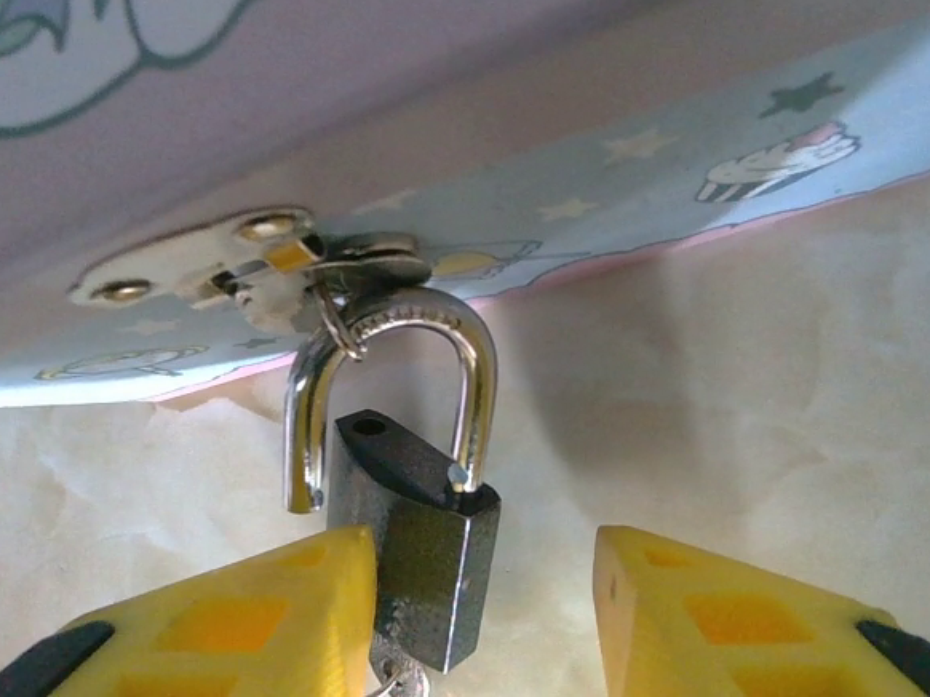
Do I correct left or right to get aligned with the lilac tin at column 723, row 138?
right

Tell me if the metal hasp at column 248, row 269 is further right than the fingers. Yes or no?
no

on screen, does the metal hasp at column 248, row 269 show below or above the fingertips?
above

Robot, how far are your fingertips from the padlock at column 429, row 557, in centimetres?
1.0

